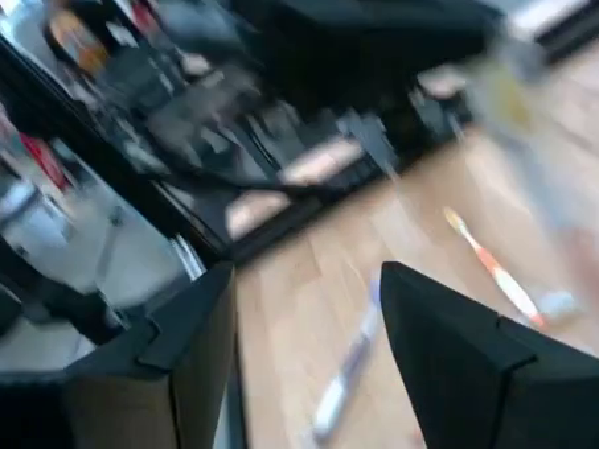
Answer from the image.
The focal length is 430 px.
- the toothbrush located at (520, 299) depth along approach from the gripper tips (m): 0.239
- the toothbrush located at (520, 299) offset left or right of the fingertips (m; count right as positive): 0.213
- the toothbrush located at (520, 299) offset above or below gripper aim (wrist camera) (m; use signs: + is up): -0.158
